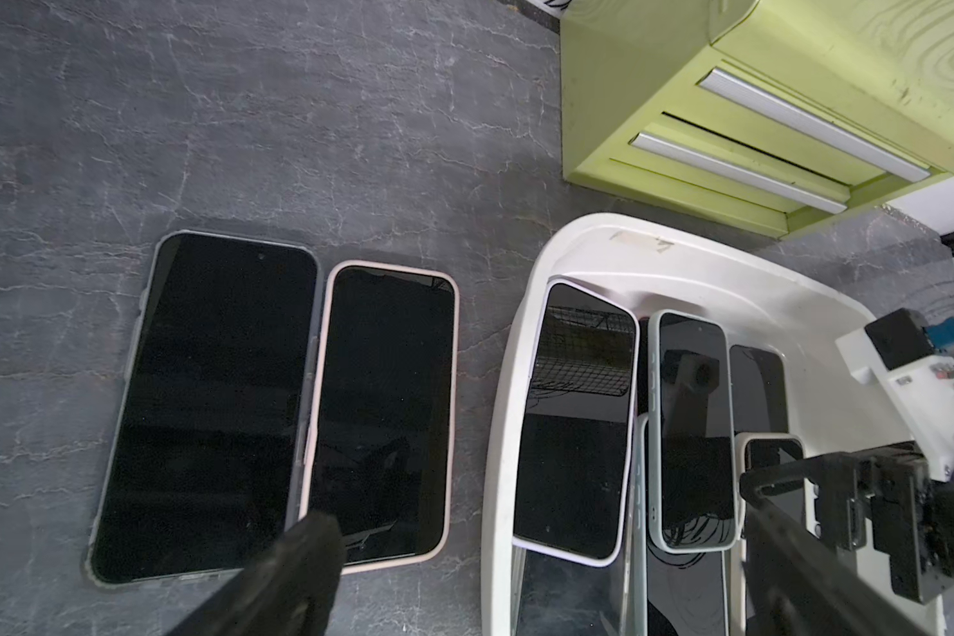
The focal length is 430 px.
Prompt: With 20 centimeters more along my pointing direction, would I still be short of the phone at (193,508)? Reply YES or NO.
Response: NO

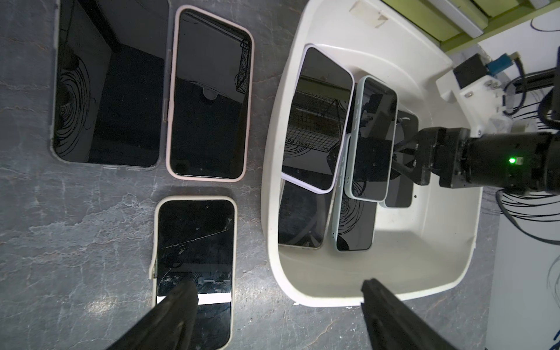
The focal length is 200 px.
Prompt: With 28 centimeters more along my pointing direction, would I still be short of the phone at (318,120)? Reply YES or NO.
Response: NO

